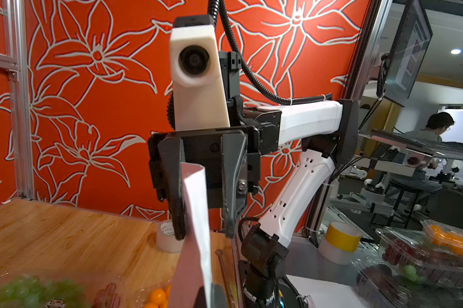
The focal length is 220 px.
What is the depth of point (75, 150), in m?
0.755
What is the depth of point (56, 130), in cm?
73.5
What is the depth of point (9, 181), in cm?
73.0
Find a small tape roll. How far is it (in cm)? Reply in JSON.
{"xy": [342, 237], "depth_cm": 62.9}
